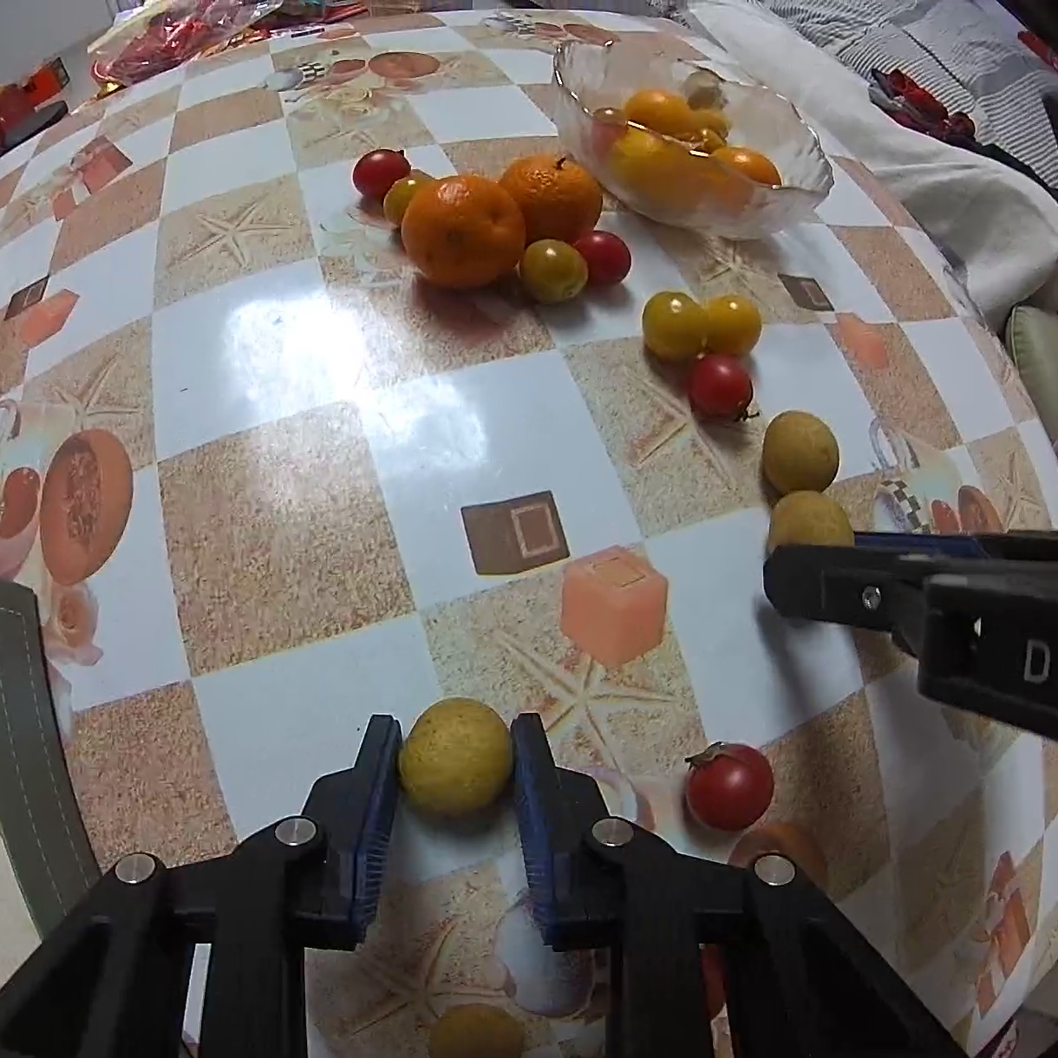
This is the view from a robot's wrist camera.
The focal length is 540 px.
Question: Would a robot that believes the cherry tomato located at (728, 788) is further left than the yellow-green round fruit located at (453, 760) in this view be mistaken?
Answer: yes

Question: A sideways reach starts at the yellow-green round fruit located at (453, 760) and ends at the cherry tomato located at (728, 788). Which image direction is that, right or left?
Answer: right

